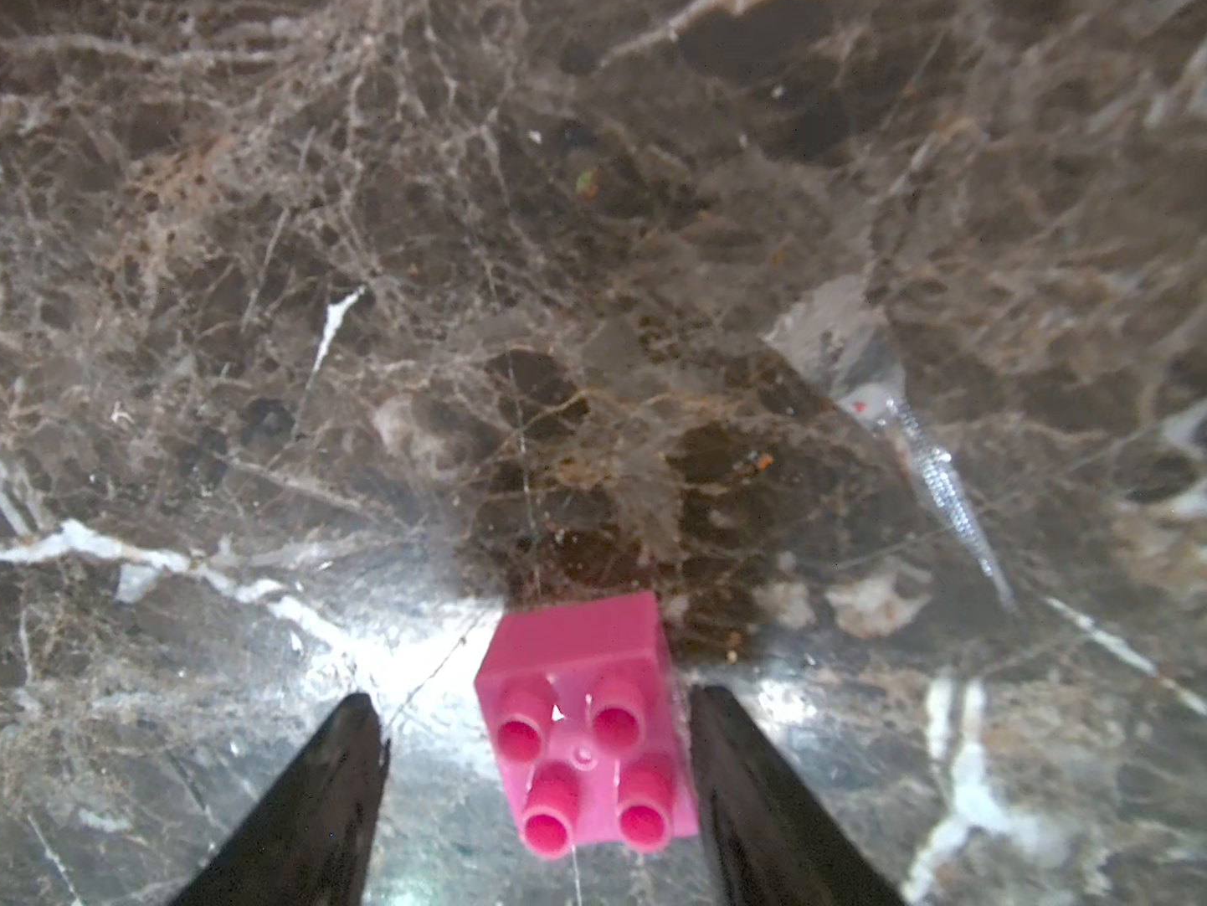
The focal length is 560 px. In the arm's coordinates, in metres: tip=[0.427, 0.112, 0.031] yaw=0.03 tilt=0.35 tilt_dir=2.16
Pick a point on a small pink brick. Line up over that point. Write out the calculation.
Small pink brick: at (589, 723)
Going straight down, the gripper lands at: (538, 722)
Gap right in the image ≈ 0.008 m
Gap up in the image ≈ 0.001 m
Image right, in the arm's axes = (cos(yaw), sin(yaw)) = (cos(0.03), sin(0.03)) = (1.000, 0.030)
Image up, in the arm's axes = (-sin(yaw), cos(yaw)) = (-0.030, 1.000)
Move = gap right · image right + gap up · image up = 0.008 · (1.000, 0.030) + 0.001 · (-0.030, 1.000) = (0.008, 0.001) m
Target = tip + move = (0.427, 0.112) + (0.008, 0.001) = (0.435, 0.113) m
Distance to move = √(0.008² + 0.001²) = 0.008 m
Already lined up (within 0.02 m)? 0.008 < 0.02, so yes
